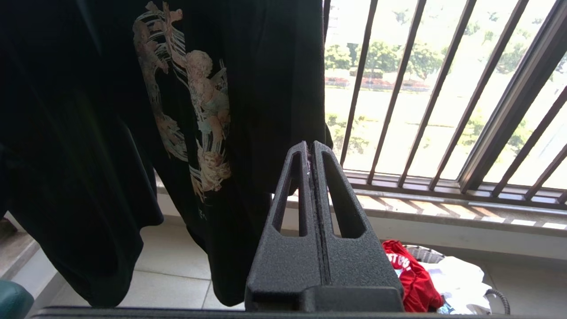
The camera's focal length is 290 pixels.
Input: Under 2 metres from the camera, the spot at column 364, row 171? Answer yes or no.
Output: yes
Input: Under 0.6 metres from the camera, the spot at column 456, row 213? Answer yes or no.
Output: no
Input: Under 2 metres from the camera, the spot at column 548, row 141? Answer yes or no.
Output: yes
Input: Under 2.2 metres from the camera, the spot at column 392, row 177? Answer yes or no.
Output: yes
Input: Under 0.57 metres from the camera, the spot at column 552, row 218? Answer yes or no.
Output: no
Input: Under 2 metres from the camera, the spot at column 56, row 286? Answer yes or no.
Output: yes
